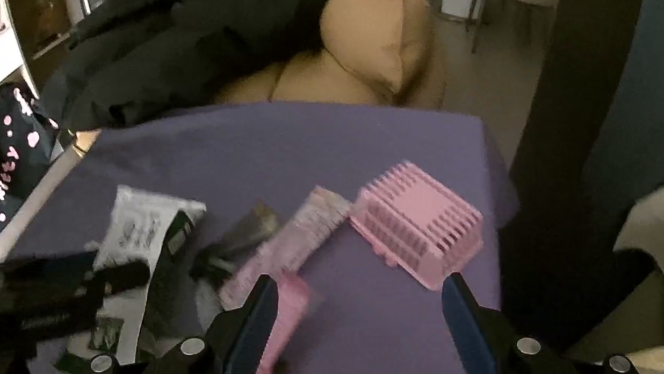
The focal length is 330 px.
the pink basket real width: 86 mm
